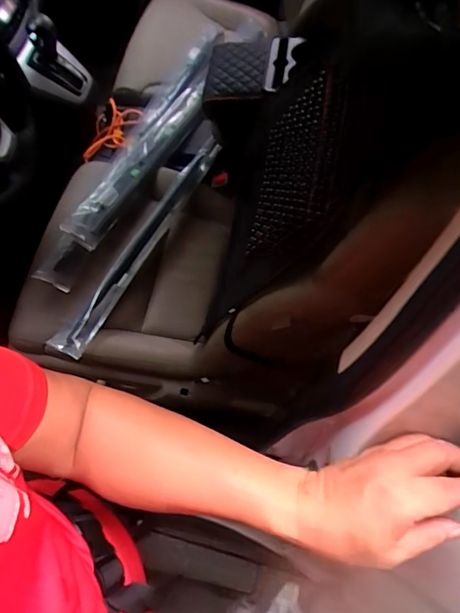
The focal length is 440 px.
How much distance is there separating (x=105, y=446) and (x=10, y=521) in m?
0.113

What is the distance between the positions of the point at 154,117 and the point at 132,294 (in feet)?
1.437

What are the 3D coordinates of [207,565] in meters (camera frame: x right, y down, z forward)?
(-0.065, 0.761, 1.291)

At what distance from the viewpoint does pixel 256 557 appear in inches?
50.24

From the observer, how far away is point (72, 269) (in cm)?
86.9

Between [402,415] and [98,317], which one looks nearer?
[402,415]

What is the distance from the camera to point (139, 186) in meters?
0.972

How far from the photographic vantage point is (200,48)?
118.8cm

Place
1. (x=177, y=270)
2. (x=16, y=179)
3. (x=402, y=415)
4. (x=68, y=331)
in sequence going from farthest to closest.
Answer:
(x=177, y=270)
(x=68, y=331)
(x=16, y=179)
(x=402, y=415)

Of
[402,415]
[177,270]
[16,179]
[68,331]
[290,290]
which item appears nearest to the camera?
[402,415]

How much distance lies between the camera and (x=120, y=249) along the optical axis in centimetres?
91.5

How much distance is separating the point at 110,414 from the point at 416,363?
0.262 metres

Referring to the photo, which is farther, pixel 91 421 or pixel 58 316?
pixel 58 316

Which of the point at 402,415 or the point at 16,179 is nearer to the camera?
the point at 402,415

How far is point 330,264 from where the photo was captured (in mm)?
489

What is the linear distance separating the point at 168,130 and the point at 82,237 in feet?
1.115

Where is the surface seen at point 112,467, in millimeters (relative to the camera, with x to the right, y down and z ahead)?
(-101, 139, 379)

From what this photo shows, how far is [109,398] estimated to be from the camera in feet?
1.337

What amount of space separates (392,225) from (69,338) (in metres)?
0.629

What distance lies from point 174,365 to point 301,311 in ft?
1.323

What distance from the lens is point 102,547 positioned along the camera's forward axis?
1.457 ft

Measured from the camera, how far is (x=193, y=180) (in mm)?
1010

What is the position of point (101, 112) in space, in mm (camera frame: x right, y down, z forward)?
(-319, -482, 1093)
